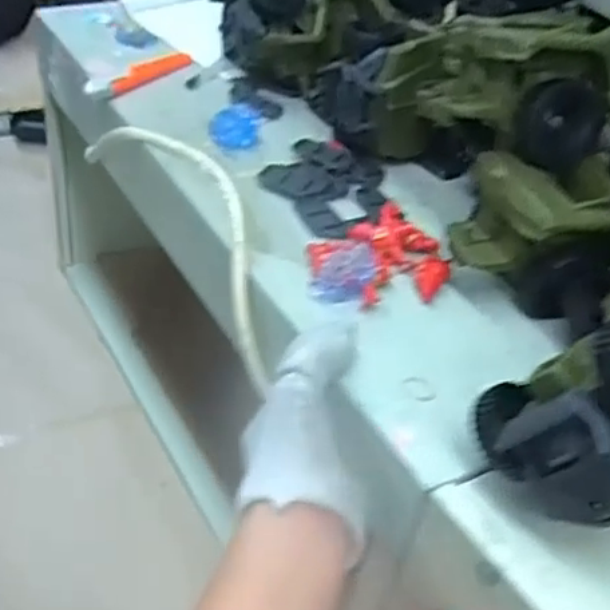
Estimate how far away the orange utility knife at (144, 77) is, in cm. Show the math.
Edge pixels: (87, 95), (189, 56)
Physical size across the view ≈ 8.5 cm
Size in the image = √((189 - 87)² + (95 - 56)²) = 109 px
Focal length ≈ 810 px
Depth = focal length × physical size / size in the image = 810 × 8.5 / 109 = 63.2 cm
